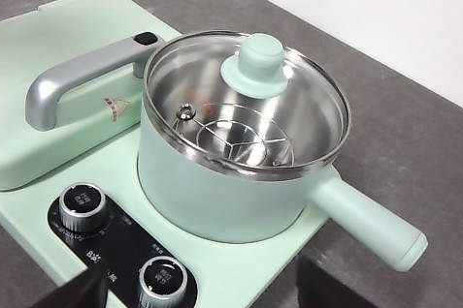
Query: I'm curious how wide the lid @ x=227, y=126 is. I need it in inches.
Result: ~3.9 inches
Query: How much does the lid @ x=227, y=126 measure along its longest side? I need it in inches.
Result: ~6.1 inches
